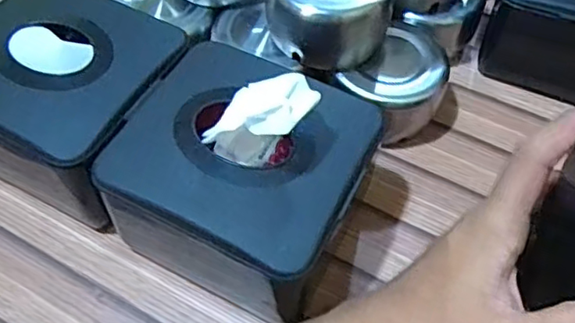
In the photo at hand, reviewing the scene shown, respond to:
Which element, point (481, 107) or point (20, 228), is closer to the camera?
point (20, 228)

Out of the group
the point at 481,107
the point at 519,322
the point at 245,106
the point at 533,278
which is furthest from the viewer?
the point at 481,107

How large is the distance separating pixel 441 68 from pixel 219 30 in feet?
0.504

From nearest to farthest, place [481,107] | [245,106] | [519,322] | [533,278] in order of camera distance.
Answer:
[519,322] < [245,106] < [533,278] < [481,107]

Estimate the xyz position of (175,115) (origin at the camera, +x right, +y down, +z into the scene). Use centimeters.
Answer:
(-6.1, -2.6, 33.3)

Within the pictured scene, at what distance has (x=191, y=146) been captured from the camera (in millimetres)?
320

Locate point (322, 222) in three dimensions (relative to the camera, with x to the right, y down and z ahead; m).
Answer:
(0.017, 0.029, 0.301)

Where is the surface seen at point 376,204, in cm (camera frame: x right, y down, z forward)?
(5.8, 2.7, 40.0)

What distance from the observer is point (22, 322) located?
0.359 m

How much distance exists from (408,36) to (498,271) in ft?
0.609

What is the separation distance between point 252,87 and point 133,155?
0.239 feet

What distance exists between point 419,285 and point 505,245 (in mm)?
46

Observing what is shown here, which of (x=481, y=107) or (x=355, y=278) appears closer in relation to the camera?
(x=355, y=278)

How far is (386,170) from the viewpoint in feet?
1.357

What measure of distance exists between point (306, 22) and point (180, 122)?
0.116 metres

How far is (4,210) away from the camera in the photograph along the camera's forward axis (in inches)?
15.71

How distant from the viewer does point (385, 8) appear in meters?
0.380

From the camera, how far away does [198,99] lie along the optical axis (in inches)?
13.19

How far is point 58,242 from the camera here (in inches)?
15.19

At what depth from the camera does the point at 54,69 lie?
34.2 centimetres

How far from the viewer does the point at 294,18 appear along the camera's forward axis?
0.387 m

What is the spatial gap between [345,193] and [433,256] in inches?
2.19

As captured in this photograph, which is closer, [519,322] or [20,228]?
[519,322]
